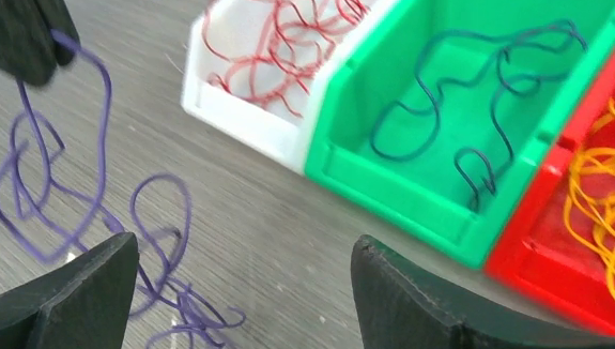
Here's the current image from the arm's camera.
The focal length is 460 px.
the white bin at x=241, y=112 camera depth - 0.332 m
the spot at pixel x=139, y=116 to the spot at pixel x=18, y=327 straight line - 0.360 m
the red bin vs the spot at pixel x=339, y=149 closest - the red bin
